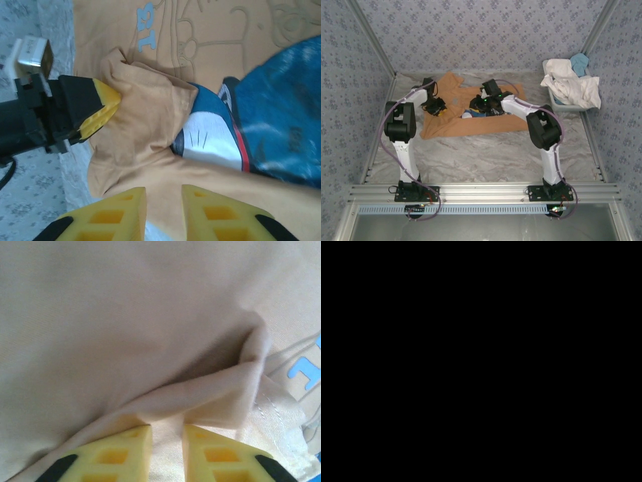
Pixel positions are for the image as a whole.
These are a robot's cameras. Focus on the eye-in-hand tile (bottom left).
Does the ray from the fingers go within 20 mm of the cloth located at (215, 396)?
no
